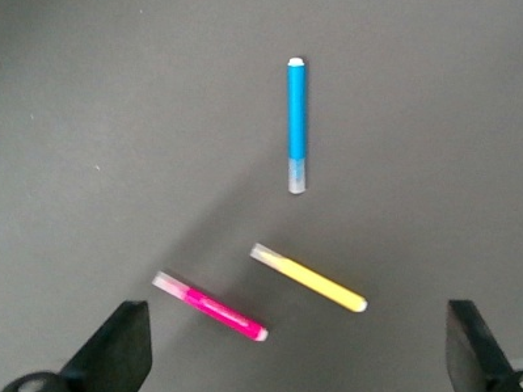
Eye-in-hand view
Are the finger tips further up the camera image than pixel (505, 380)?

Yes.

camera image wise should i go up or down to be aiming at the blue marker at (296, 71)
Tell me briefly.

I'd say up.

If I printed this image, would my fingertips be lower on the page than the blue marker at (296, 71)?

Yes.

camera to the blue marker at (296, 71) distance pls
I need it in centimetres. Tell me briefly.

Roughly 48.0 cm from the viewpoint.

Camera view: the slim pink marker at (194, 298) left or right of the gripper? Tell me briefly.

My answer: left.

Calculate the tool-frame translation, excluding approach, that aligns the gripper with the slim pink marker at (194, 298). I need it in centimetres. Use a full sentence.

It's 12.1 cm to the left and 15.1 cm down in the gripper's frame.

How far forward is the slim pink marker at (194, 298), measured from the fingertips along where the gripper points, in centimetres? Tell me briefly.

Estimated 36.0 cm.

